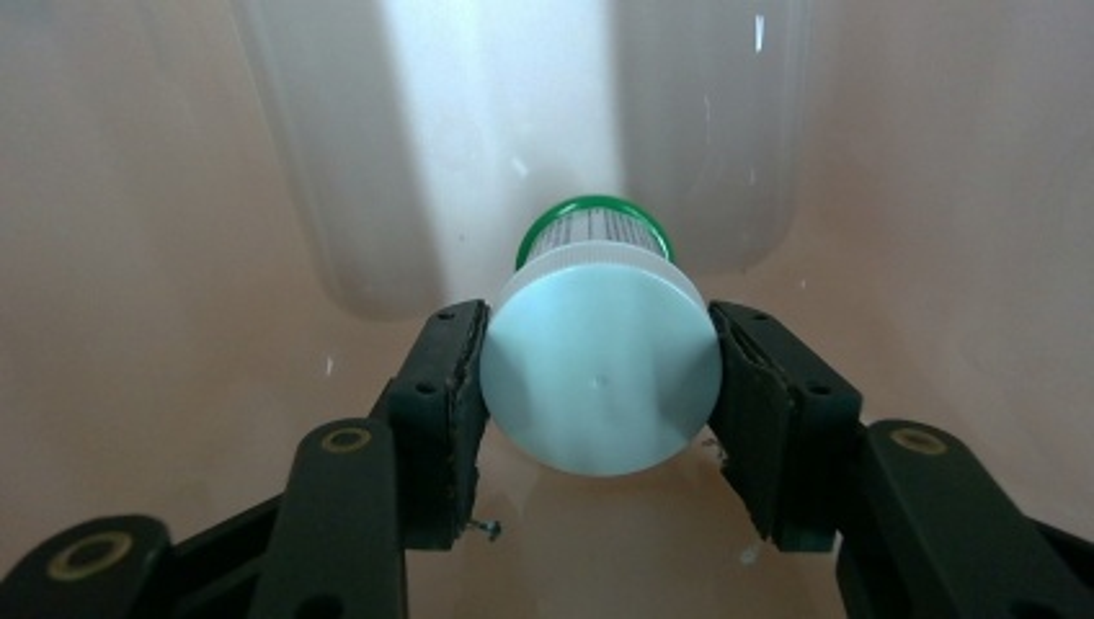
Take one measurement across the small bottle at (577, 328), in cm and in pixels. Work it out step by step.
Actual span ≈ 3.4 cm
Edges: (501, 295), (718, 391)
Apparent span = √((718 - 501)² + (391 - 295)²) = 237 px
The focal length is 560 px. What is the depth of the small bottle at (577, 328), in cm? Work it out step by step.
Depth = focal length · actual span / apparent span = 560 · 3.4 / 237 = 8.0 cm
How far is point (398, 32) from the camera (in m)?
0.140
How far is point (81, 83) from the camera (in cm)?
13.9
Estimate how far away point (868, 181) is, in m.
0.168
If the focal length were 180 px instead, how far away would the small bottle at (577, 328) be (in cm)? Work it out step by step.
Depth = focal length · actual span / apparent span = 180 · 3.4 / 237 = 2.6 cm
